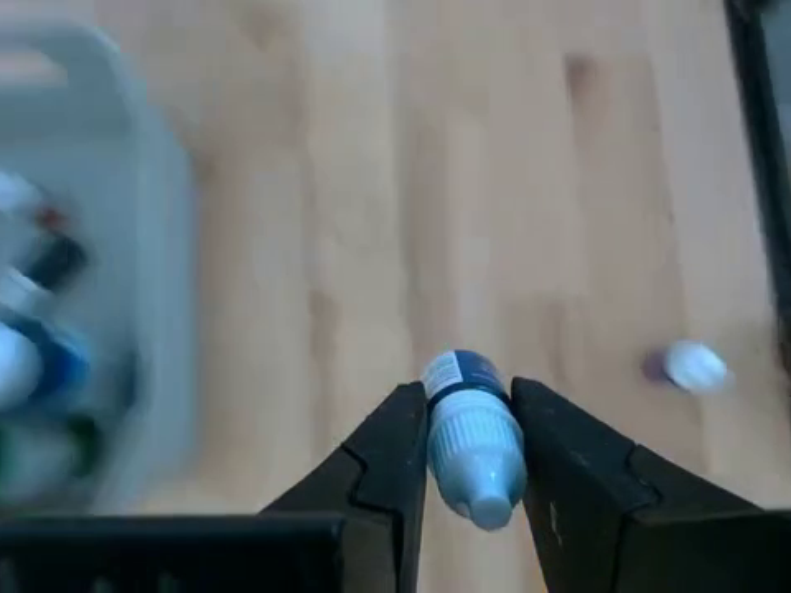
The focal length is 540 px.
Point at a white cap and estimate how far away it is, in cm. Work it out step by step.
Pixel: (480, 470)
Edges: (430, 464), (520, 456)
Size in the image = sqrt((520 - 430)^2 + (464 - 456)^2) = 90 px
Real size: about 1.4 cm
Distance from the camera = focal length * real size / size in the image = 540 * 1.4 / 90 = 8.4 cm
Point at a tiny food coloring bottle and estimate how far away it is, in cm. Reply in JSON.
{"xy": [463, 432], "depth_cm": 8.4}
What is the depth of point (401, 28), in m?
0.29
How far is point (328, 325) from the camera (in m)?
0.26
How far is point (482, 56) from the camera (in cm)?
28.3
